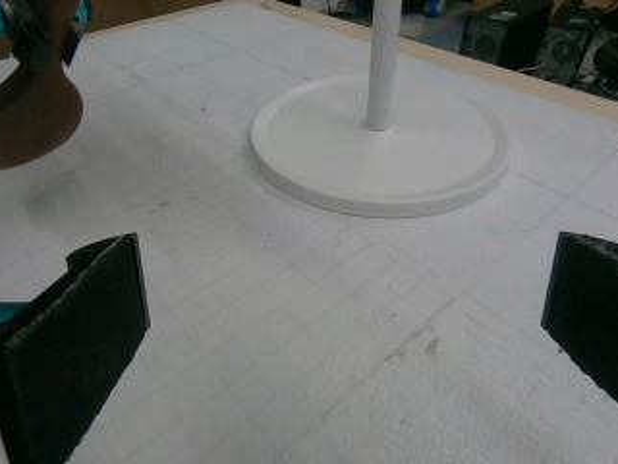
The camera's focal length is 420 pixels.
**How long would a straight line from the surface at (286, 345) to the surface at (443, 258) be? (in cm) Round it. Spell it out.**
Eleven centimetres

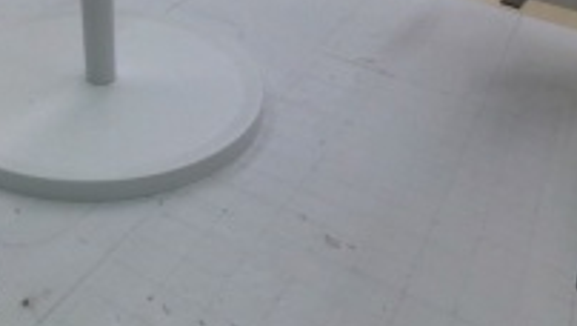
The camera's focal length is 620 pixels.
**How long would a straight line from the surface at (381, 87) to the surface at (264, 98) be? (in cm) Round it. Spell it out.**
Nine centimetres

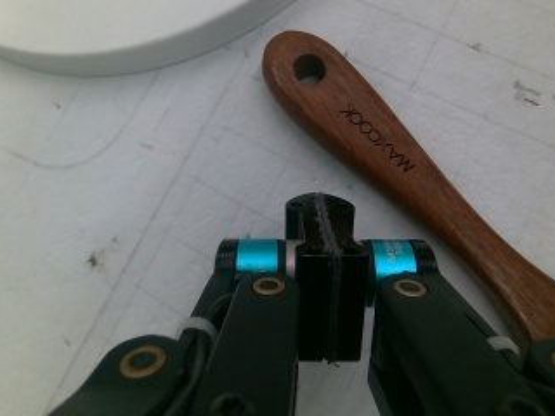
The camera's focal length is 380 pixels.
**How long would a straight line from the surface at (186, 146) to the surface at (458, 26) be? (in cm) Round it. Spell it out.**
Ten centimetres

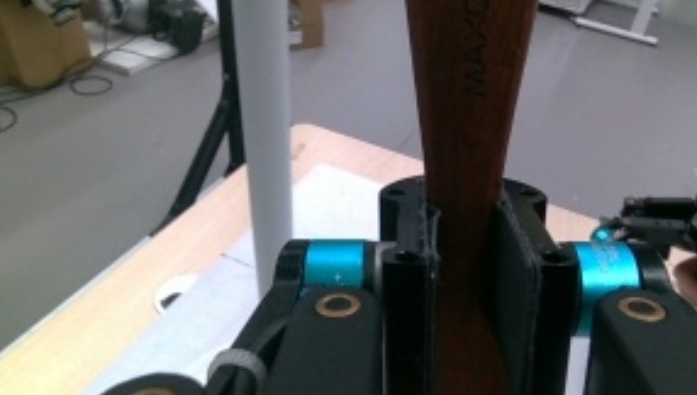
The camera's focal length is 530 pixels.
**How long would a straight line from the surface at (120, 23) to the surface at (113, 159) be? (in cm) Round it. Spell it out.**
Eighty-seven centimetres

